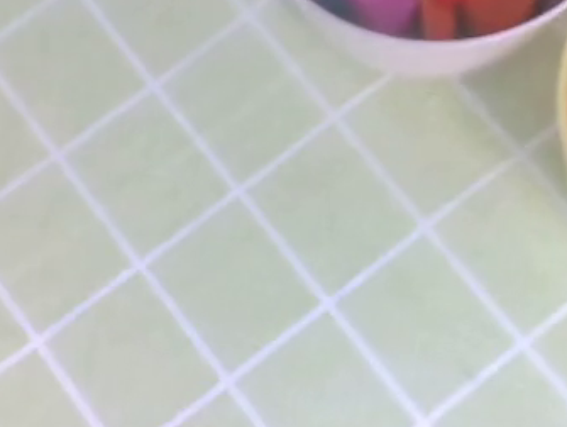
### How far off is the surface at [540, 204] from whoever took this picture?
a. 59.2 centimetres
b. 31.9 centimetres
b

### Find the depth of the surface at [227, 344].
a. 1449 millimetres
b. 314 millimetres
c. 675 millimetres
b

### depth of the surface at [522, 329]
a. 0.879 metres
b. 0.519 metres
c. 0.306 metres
c

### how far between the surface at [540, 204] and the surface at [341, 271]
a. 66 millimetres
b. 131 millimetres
a

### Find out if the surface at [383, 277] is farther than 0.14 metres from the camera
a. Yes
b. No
a

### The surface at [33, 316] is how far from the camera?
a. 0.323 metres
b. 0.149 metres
a

